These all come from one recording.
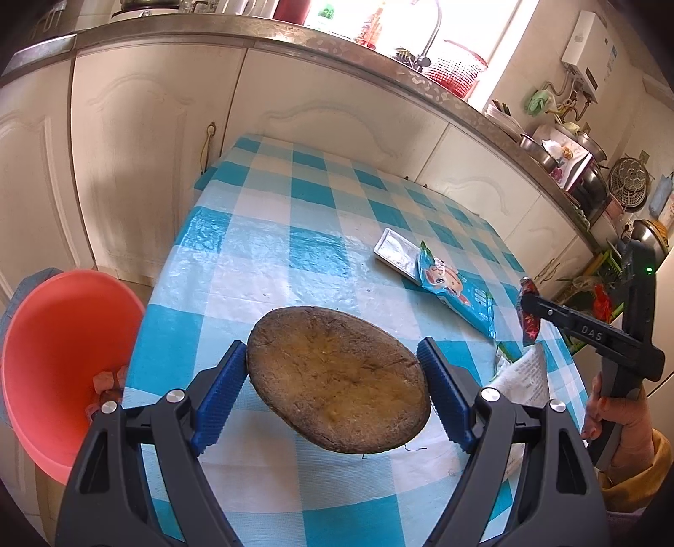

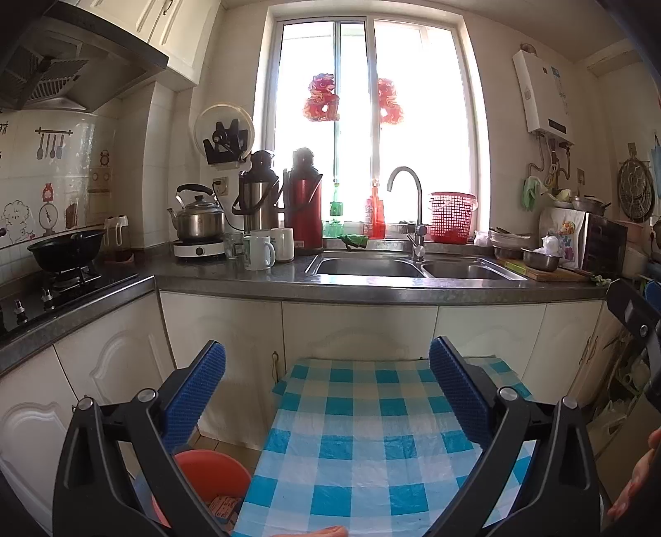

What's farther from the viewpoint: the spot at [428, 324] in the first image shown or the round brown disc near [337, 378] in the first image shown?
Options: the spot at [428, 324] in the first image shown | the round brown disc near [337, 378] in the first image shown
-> the spot at [428, 324] in the first image shown
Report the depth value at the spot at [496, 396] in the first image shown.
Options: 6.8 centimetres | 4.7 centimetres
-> 6.8 centimetres
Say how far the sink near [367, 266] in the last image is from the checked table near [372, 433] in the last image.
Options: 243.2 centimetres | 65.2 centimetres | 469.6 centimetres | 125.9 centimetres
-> 65.2 centimetres
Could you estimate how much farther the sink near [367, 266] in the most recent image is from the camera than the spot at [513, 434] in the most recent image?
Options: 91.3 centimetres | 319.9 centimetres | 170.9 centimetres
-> 91.3 centimetres
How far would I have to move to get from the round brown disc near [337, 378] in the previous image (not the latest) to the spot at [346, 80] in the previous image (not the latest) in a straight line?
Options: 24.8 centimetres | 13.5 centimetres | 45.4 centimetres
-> 45.4 centimetres
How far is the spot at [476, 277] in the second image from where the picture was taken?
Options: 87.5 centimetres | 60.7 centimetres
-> 87.5 centimetres
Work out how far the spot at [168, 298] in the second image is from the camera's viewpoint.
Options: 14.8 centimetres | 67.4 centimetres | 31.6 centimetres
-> 67.4 centimetres
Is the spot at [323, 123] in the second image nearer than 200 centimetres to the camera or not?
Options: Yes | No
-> Yes
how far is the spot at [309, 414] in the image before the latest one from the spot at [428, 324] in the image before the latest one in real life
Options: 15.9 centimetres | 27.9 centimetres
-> 15.9 centimetres
